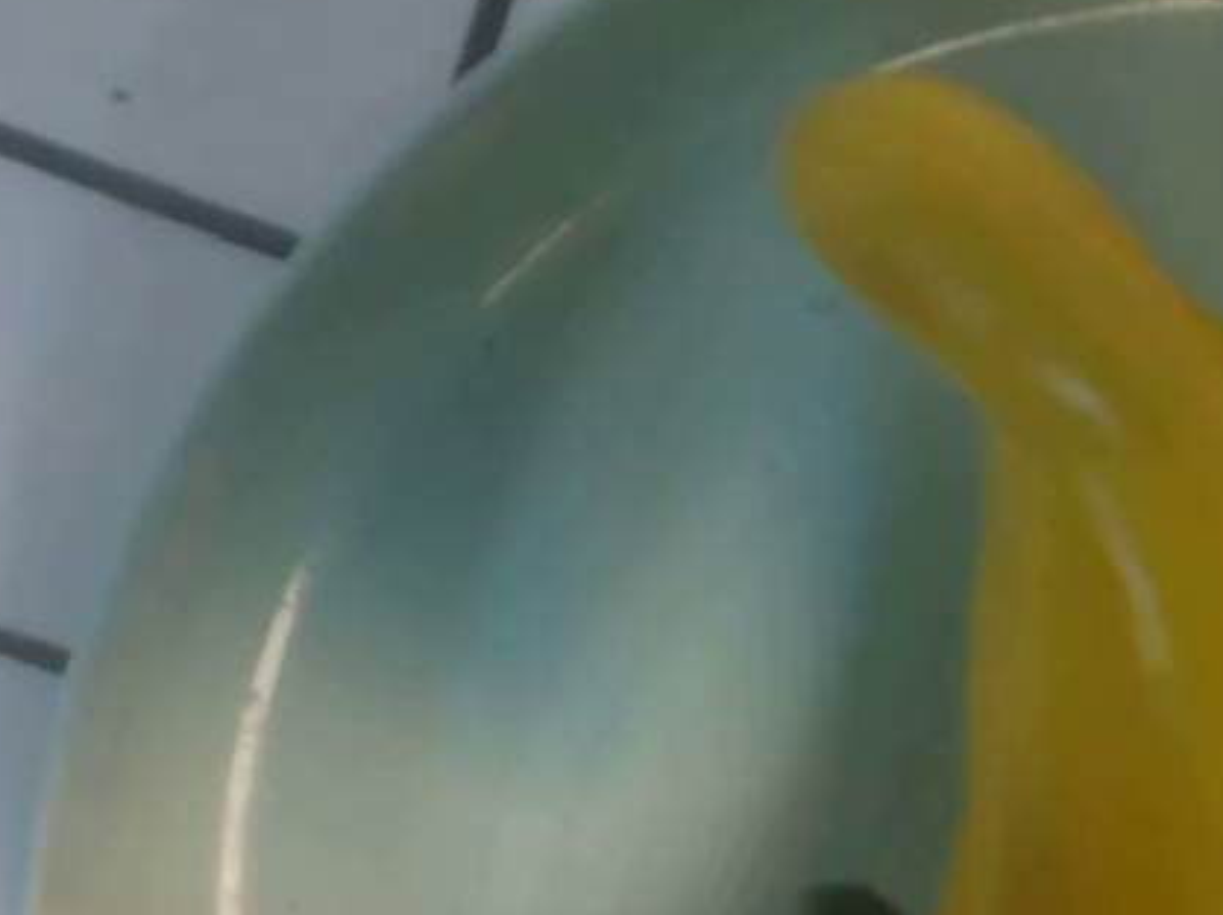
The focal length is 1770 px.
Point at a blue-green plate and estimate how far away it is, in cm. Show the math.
Location: (526, 646)
Opposite edges: (306, 252), (957, 781)
Size in pixels = √((957 − 306)² + (781 − 252)²) = 839 px
Real size ≈ 7.1 cm
Depth = focal length × real size / size in pixels = 1770 × 7.1 / 839 = 15.0 cm
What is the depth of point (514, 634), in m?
0.152
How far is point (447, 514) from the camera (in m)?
0.148
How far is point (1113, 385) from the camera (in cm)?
13.0
